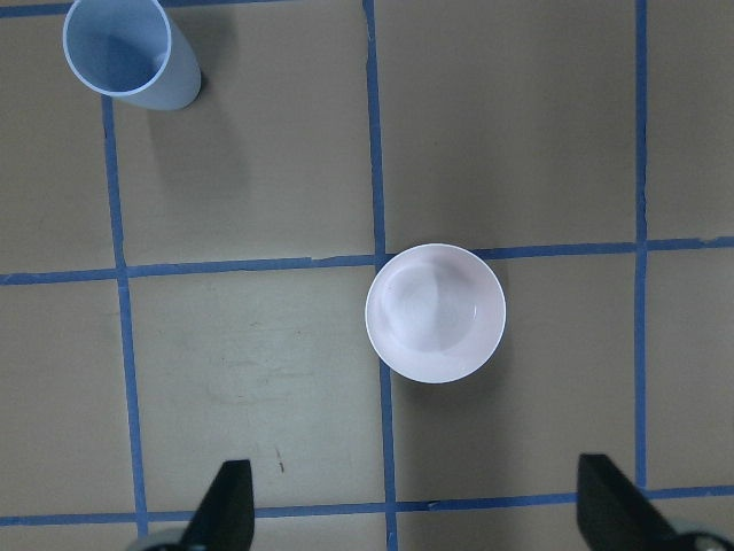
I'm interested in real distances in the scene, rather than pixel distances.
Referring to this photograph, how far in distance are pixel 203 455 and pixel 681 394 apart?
0.457 m

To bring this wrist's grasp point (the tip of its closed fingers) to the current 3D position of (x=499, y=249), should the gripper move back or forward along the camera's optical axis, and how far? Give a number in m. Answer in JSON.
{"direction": "forward", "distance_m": 0.327}

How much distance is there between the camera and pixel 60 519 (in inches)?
20.17

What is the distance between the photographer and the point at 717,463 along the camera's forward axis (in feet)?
1.652

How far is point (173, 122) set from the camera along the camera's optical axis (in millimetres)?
482

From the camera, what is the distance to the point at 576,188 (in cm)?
48.2

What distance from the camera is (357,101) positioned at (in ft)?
1.566

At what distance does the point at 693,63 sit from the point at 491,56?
0.181 metres

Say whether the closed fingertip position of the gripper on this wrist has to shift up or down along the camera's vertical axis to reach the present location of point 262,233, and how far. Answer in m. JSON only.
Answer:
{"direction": "up", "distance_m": 0.096}

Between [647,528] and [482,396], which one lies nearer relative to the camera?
[647,528]

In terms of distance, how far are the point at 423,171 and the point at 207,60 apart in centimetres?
22.0

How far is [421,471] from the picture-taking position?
506 mm

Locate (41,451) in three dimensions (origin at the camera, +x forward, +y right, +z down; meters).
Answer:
(0.507, -0.317, 0.170)

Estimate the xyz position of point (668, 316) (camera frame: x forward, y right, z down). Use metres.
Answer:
(0.492, 0.275, 0.039)

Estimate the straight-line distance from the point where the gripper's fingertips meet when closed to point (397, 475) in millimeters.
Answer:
371

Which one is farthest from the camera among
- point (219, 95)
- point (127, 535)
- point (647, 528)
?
point (127, 535)

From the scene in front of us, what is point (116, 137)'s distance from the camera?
48.3cm

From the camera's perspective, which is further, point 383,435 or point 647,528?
point 383,435

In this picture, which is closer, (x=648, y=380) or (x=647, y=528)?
(x=647, y=528)

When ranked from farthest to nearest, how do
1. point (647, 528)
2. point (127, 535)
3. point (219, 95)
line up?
point (127, 535), point (219, 95), point (647, 528)

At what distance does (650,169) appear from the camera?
18.90 inches

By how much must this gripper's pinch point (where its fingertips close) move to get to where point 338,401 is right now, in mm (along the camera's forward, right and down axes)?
(340, -43, 61)

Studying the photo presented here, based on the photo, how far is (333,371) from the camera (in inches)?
19.62

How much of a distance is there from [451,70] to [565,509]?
1.393 ft

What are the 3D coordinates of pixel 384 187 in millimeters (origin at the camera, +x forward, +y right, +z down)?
(483, 12, -79)

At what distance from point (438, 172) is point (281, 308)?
19.1 centimetres

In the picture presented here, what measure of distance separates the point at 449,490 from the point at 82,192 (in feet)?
1.451
